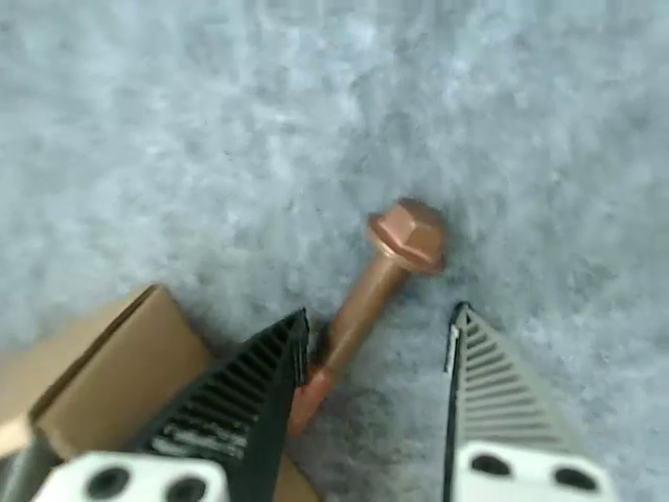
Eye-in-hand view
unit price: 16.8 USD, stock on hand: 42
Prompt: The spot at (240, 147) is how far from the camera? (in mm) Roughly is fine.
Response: 109 millimeters

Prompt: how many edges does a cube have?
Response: 12 edges

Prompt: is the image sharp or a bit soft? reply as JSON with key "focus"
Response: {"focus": "a bit soft"}

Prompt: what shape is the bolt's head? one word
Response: Hexagonal

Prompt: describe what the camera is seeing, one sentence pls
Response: Two ribbed gripper fingers, one dark and one grey, are on either side of a copper-coloured flanged bolt on a mottled grey surface, with a brown cardboard box at the lower left.

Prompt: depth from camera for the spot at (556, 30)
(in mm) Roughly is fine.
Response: 96 millimeters

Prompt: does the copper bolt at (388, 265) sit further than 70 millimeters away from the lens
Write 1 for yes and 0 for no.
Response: 1

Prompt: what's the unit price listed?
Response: 16.8 USD

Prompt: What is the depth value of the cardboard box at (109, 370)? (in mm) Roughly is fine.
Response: 96 millimeters

